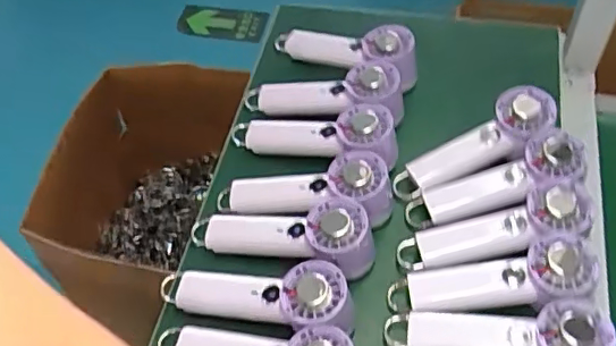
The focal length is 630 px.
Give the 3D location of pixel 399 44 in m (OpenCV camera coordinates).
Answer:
(0.116, -0.162, 0.798)

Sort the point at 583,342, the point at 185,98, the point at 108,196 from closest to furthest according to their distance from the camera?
the point at 583,342 < the point at 185,98 < the point at 108,196

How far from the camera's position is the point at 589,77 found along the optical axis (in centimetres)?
81.8

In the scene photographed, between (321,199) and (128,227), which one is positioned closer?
(321,199)

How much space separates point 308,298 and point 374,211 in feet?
0.462

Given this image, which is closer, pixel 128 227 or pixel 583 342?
pixel 583 342

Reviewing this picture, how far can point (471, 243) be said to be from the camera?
65.8 cm

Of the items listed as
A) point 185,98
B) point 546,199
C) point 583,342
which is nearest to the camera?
point 583,342

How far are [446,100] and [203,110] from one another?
71.0 cm

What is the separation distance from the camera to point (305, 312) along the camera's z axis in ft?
1.936

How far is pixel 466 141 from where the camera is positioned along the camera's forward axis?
2.408 feet

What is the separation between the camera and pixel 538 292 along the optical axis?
0.595m

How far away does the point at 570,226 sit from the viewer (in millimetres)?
622

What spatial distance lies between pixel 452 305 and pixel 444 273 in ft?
0.118

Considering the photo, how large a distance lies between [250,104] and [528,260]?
1.313 feet

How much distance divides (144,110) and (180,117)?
0.082 metres

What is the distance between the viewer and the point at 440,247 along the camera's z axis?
2.178 feet

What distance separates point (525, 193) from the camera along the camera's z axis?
667 mm

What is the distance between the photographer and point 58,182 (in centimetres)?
162.0

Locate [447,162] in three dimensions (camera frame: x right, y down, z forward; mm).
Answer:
(160, -12, 725)

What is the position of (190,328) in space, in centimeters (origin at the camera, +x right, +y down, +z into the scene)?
(-11.8, 15.5, 63.3)

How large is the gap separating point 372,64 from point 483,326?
34.9cm

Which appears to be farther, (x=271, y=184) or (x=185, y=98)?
(x=185, y=98)
